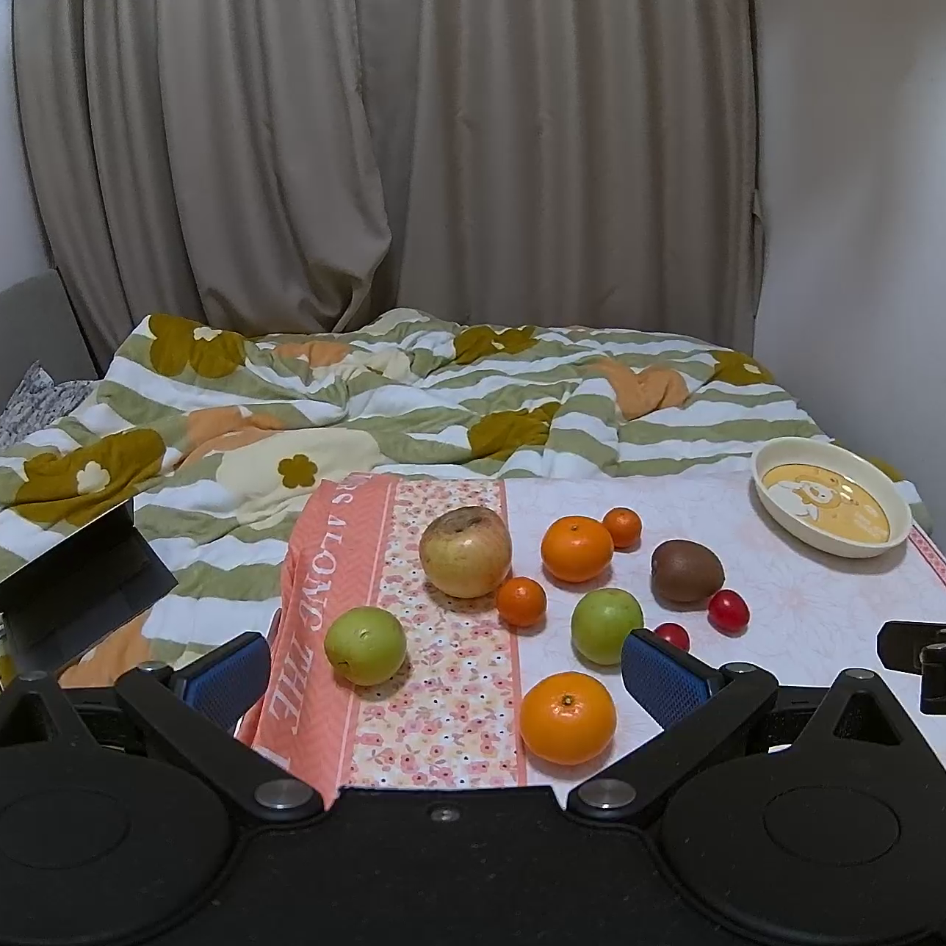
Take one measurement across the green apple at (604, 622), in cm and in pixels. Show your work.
True span ≈ 5.3 cm
Endpoints: (583, 656), (625, 591)
Span in the image = √((625 − 583)² + (656 − 591)²) = 77 px
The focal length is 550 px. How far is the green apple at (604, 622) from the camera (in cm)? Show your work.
Depth = focal length × true span ÷ span in the image = 550 × 5.3 ÷ 77 = 37.9 cm
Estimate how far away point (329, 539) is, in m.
0.481
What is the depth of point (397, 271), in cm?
146.8
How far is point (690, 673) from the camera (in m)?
0.107
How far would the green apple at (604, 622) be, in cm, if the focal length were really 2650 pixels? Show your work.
Depth = focal length × true span ÷ span in the image = 2650 × 5.3 ÷ 77 = 182.4 cm
